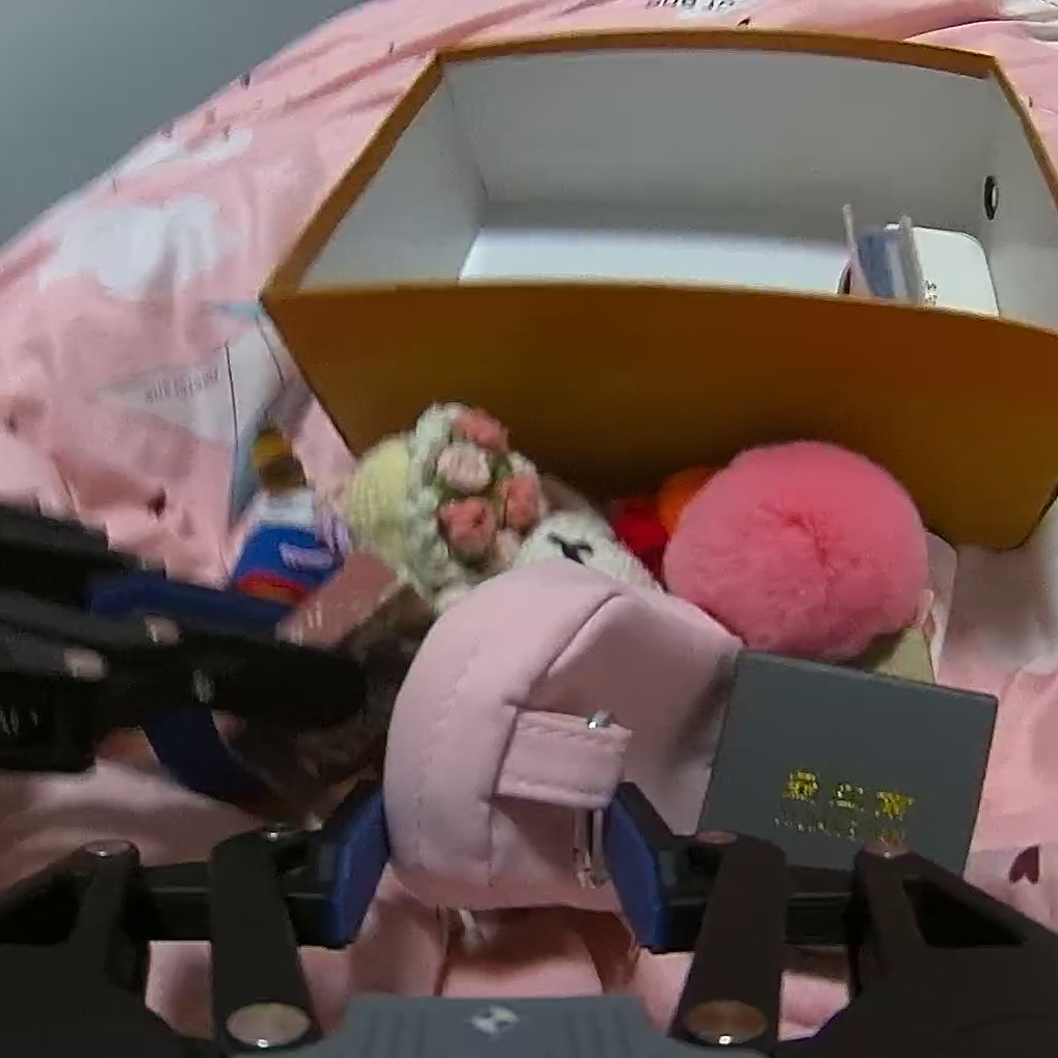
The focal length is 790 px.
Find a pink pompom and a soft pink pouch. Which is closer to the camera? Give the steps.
Pink pompom: at (803, 546), depth: about 21.0 cm
Soft pink pouch: at (498, 757), depth: about 12.9 cm
Compare the depths: 12.9 < 21.0
Closer to the camera: soft pink pouch
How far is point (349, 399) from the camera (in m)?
0.315
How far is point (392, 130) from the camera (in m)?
0.326
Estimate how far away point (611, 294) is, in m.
0.225
